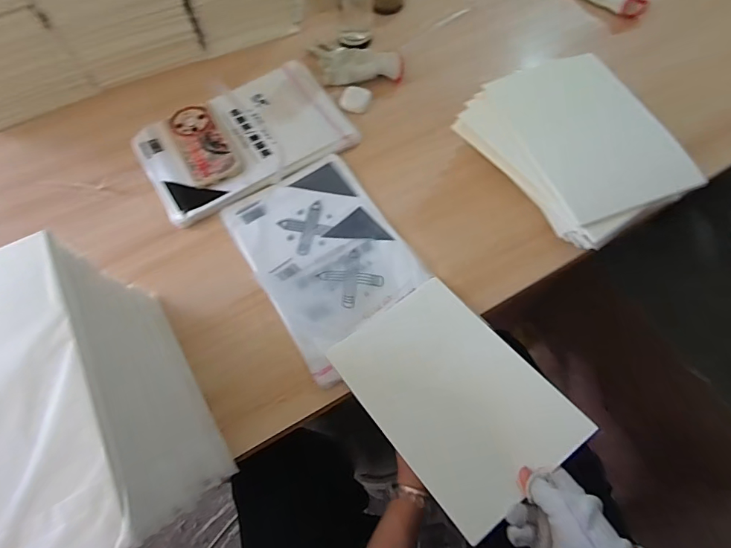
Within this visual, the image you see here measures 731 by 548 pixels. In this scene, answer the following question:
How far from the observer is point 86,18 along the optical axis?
0.666 m

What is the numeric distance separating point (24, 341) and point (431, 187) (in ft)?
1.727

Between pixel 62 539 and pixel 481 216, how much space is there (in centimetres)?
57.9

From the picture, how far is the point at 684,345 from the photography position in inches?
67.32

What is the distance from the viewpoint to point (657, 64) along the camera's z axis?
2.500 ft

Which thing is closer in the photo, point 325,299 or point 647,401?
point 325,299

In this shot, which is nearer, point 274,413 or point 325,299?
point 274,413

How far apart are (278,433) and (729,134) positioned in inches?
32.41

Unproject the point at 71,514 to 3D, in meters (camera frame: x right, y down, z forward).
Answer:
(-0.177, 0.145, 0.262)

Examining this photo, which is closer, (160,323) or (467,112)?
(160,323)

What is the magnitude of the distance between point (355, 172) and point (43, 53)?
0.542 meters

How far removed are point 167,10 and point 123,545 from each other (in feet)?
2.553

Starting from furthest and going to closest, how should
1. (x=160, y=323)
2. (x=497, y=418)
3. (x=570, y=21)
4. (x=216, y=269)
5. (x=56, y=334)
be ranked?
(x=570, y=21), (x=216, y=269), (x=160, y=323), (x=497, y=418), (x=56, y=334)

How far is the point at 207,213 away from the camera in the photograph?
65.7 centimetres

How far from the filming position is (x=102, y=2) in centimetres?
65.7

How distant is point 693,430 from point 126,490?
971 millimetres

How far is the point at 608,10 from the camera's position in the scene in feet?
2.716

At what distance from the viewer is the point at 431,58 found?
2.636 feet

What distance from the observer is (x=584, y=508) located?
0.397 meters

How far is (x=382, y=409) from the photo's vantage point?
19.55 inches

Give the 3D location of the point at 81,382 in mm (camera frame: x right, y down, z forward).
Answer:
(-200, 76, 304)

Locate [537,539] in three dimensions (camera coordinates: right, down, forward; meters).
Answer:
(0.167, 0.257, 0.420)

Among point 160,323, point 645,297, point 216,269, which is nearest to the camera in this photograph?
point 160,323
